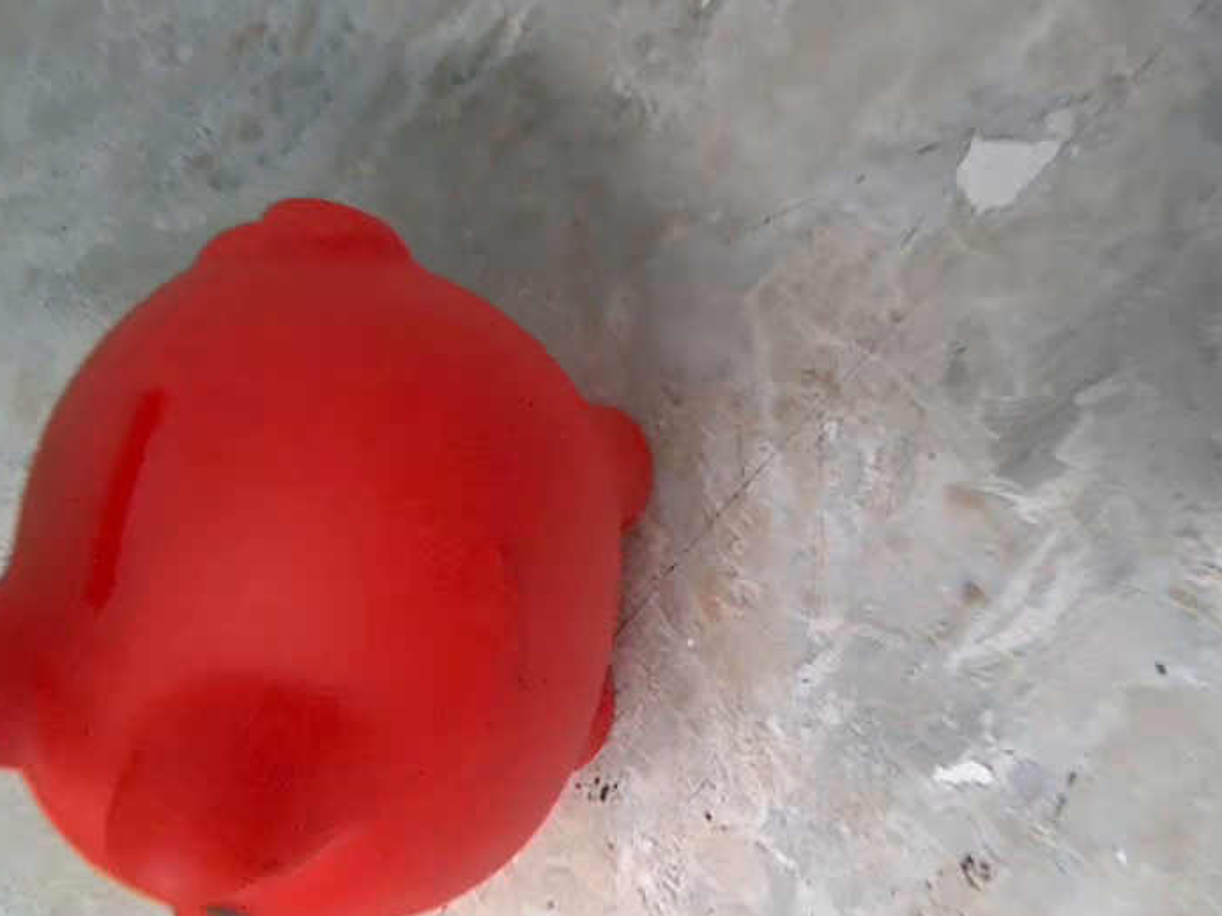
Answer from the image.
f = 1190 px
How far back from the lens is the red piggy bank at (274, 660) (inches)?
6.9 in
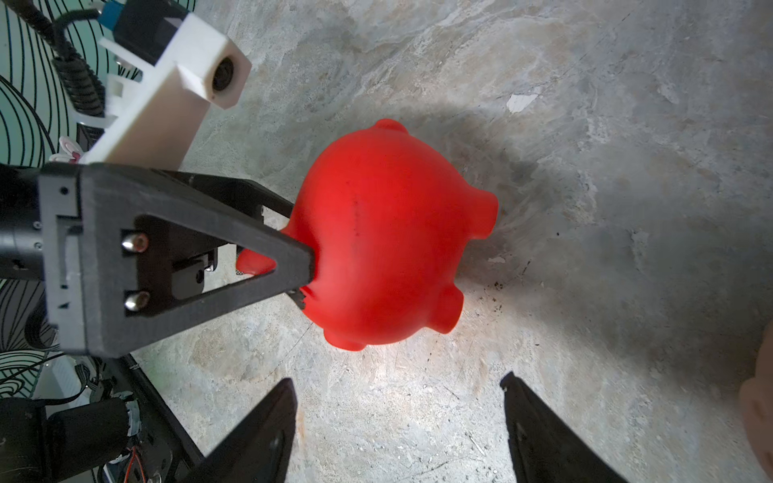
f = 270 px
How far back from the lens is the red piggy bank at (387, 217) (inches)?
4.8 in
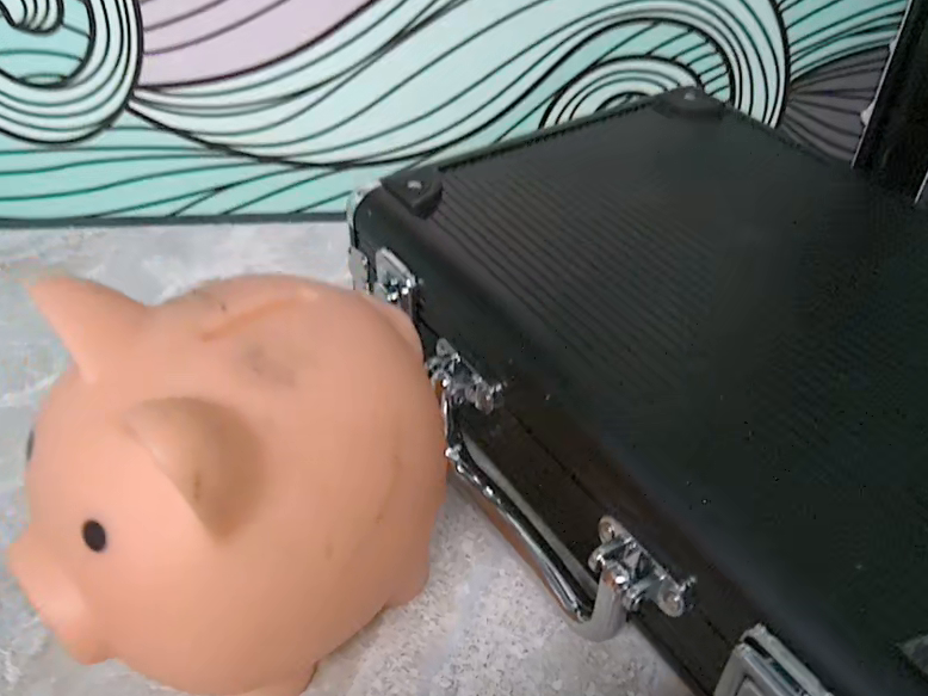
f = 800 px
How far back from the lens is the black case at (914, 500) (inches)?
9.4 in
